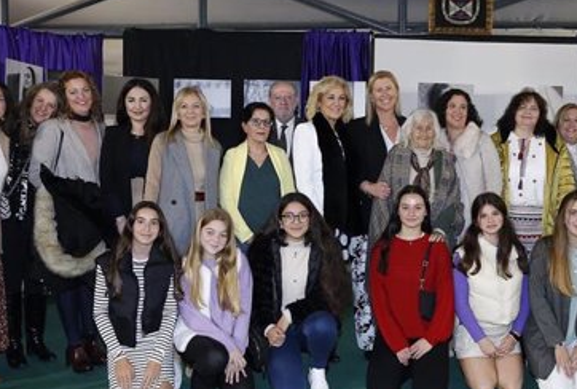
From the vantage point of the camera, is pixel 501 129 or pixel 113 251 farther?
pixel 501 129

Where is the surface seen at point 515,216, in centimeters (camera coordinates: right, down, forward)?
(134, 13, 396)

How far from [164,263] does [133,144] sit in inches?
31.7

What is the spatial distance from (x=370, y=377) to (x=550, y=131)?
1890 mm

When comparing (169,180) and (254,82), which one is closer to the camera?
(169,180)

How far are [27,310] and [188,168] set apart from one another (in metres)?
1.33

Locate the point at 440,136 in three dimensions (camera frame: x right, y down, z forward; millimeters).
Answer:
(884, -338, 3946)

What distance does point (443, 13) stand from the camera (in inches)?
227

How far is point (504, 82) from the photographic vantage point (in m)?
5.76

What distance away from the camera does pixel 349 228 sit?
4066 mm

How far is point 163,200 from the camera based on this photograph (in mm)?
3827

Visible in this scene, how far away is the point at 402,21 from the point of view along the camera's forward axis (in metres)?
5.90

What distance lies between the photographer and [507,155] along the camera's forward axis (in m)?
4.04

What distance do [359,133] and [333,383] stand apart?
1.41 m

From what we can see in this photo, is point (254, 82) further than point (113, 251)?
Yes

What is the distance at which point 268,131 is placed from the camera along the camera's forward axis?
3882 mm

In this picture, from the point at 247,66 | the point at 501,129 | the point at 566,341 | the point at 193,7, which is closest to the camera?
the point at 566,341

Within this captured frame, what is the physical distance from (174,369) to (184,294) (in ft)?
1.18

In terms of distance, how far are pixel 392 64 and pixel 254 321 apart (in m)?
3.06

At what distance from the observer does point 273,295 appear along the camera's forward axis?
3.56 m

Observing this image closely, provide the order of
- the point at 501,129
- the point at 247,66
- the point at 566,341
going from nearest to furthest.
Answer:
the point at 566,341
the point at 501,129
the point at 247,66

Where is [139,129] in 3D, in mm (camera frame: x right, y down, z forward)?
(-805, -354, 3913)

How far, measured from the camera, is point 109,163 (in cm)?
387
